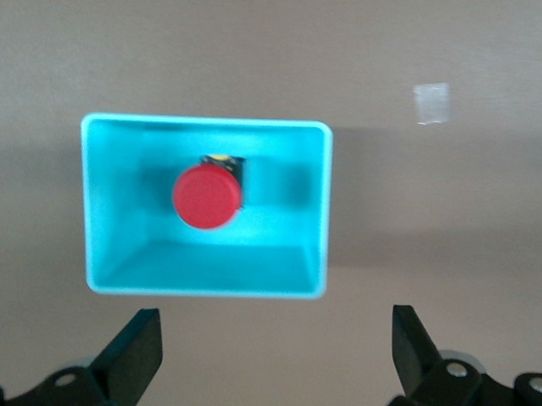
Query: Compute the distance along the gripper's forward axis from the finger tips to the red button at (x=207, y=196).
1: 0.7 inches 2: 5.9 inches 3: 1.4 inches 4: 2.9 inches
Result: 4
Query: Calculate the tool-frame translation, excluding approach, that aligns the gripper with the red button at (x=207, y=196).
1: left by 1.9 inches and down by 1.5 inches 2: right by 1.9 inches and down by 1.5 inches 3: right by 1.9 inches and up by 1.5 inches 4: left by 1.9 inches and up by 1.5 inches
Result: 4
